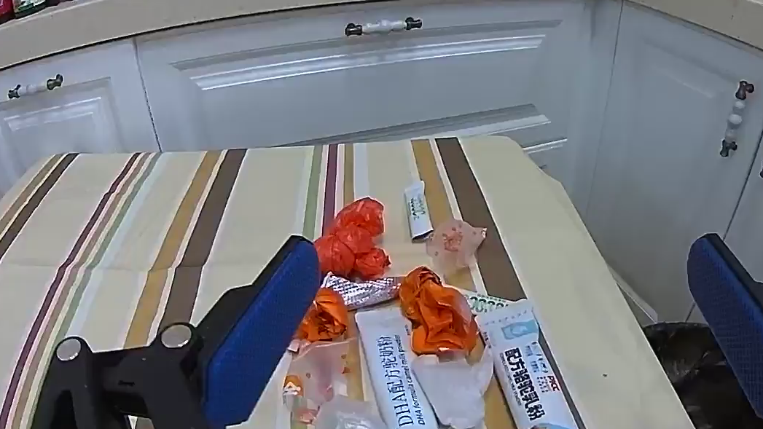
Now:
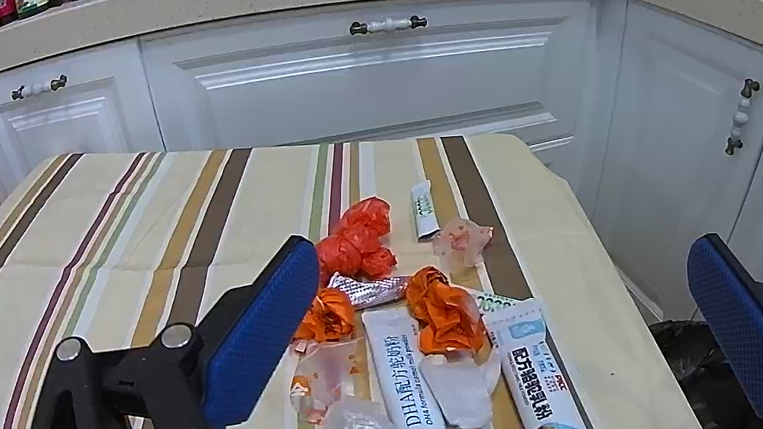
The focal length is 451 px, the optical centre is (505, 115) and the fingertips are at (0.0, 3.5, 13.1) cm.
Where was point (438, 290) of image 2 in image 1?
[431, 290]
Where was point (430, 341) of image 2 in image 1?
[422, 341]
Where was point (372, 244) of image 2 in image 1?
[365, 244]
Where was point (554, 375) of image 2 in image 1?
[547, 376]
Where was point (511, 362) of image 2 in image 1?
[504, 362]
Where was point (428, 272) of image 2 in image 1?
[420, 272]
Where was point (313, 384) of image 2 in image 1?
[306, 384]
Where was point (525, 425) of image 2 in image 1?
[518, 425]
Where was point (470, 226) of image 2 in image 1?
[463, 227]
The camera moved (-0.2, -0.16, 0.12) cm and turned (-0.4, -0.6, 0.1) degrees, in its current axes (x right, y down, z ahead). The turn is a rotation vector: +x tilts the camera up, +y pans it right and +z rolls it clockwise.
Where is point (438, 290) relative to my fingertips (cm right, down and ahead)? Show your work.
In image 1: (431, 290)
Lens distortion: small
Without the rotation = (431, 290) rotated by (0.4, 0.6, -0.1) degrees = (436, 286)
Parallax in y = 286 - 290 = -4 px, too small to triangulate
Depth ≈ 28.6 cm
Right of the camera ≈ -4.5 cm
Down from the camera ≈ 11.8 cm
From the fingertips = (right, down, depth) - fingertips = (-4.5, 11.8, 28.6) - (0.0, 3.5, 13.1) = (-4.5, 8.3, 15.5) cm
Would the fingertips close on that exact spot? no
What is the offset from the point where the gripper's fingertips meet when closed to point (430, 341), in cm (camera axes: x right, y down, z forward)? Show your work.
In image 1: (422, 341)
Lens distortion: too large to triangulate
Depth ≈ 27.7 cm
Right of the camera ≈ -5.1 cm
Down from the camera ≈ 15.4 cm
From the fingertips = (right, down, depth) - fingertips = (-5.1, 15.4, 27.7) - (0.0, 3.5, 13.1) = (-5.1, 11.9, 14.6) cm
Would the fingertips close on that exact spot? no
